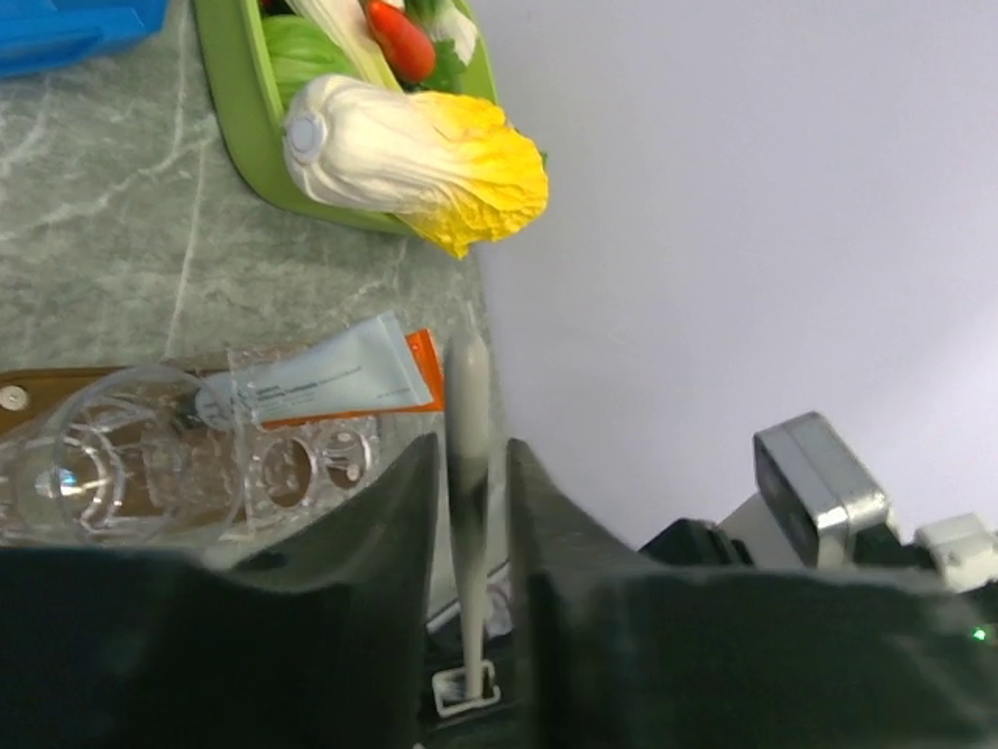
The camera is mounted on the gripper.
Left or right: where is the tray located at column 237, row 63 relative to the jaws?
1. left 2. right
1
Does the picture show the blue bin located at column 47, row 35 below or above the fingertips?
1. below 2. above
2
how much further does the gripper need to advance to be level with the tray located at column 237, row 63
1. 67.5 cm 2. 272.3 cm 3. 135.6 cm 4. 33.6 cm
4
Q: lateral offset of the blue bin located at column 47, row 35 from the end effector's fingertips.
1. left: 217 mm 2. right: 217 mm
1
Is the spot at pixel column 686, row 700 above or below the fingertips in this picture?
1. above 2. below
2
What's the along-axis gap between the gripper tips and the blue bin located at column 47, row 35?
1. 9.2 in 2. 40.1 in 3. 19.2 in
1
